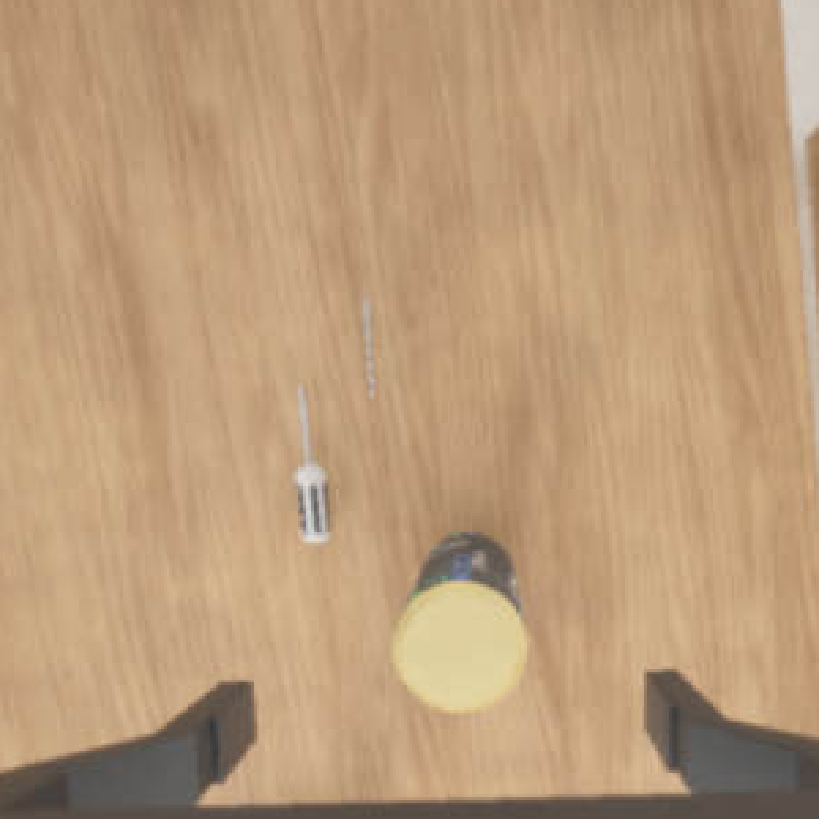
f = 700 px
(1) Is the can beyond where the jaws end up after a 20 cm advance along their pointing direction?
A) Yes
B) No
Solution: B) No
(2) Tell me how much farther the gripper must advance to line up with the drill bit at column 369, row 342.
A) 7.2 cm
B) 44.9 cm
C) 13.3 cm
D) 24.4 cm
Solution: D) 24.4 cm
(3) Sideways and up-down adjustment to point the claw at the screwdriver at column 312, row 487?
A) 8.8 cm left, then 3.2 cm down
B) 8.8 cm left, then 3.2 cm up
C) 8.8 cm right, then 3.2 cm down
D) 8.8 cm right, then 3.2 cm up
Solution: B) 8.8 cm left, then 3.2 cm up
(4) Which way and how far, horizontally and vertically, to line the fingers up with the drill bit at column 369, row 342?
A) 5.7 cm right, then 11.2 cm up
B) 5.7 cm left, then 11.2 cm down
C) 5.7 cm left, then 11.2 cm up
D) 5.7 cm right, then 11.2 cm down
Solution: C) 5.7 cm left, then 11.2 cm up
